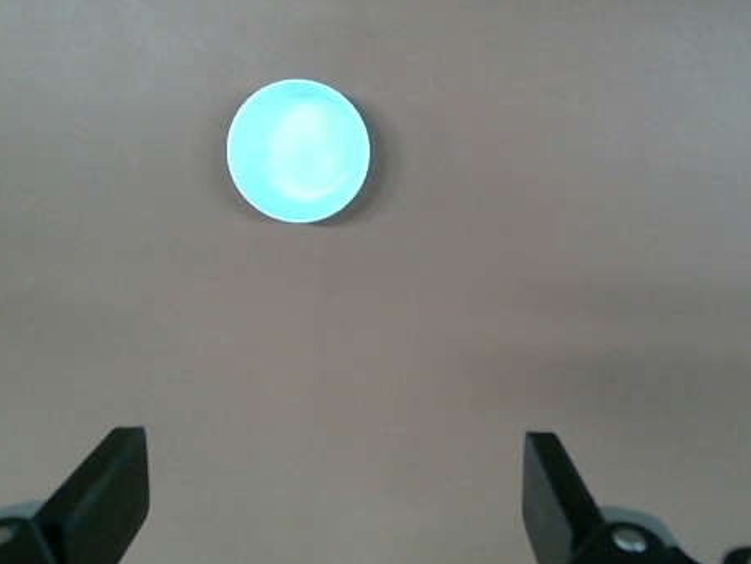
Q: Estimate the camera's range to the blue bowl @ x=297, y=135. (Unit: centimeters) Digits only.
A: 57.5
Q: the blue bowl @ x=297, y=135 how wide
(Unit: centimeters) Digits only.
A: 12.0
